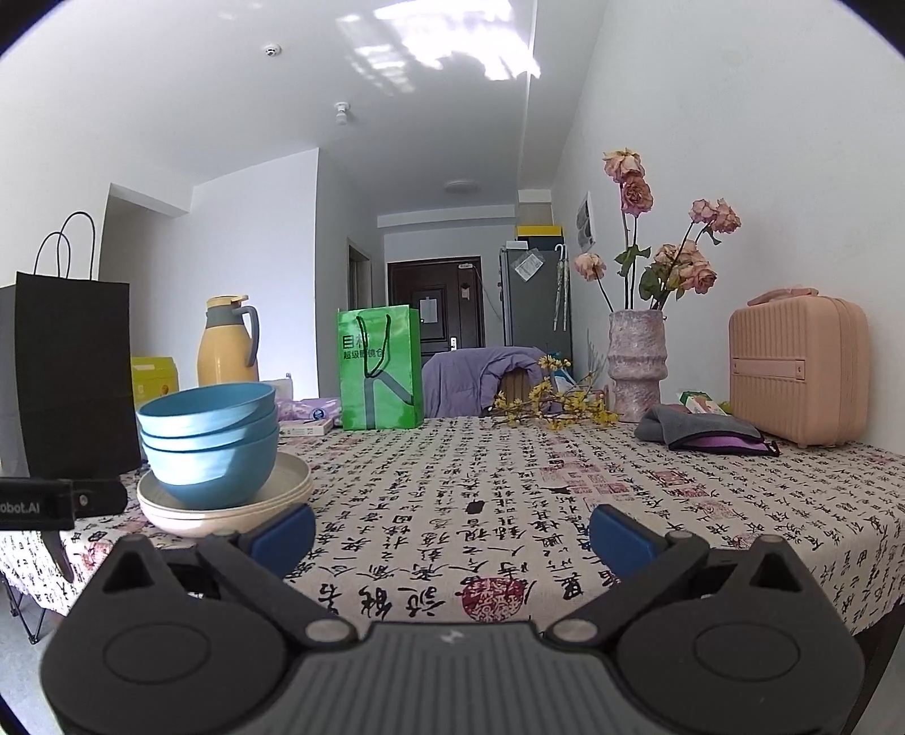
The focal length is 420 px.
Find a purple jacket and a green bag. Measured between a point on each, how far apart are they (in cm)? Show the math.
Purple jacket: at (463, 379), depth ≈ 158.1 cm
Green bag: at (378, 343), depth ≈ 91.1 cm
Gap across the image ≈ 20.4 cm
Depth gap = 158.1 − 91.1 = 67.0 cm
Total distance = √(gap across the image² + depth gap²) = √(20.4² + 67.0²) = 70.0 cm
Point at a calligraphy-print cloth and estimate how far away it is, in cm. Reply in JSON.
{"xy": [451, 519], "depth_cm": 38.7}
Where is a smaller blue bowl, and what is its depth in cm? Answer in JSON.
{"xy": [205, 478], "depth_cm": 31.9}
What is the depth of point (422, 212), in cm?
476.7
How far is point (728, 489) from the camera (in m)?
0.39
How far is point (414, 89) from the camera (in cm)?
221.3
